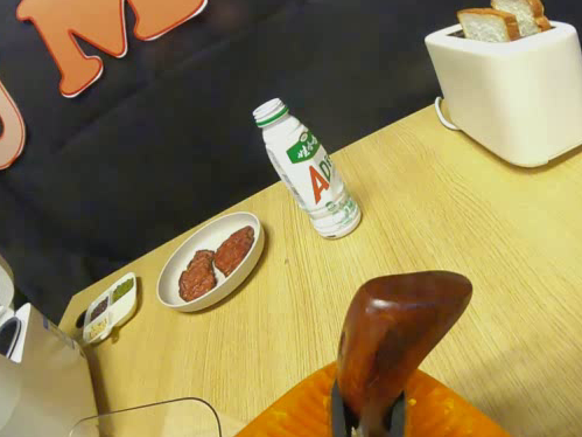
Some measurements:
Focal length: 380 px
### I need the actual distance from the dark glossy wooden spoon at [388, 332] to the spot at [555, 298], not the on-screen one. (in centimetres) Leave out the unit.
24.2

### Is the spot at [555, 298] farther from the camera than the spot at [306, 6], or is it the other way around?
spot at [306, 6]

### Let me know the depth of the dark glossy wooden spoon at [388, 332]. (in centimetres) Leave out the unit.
7.9

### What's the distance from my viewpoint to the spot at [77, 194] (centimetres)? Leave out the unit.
80.2

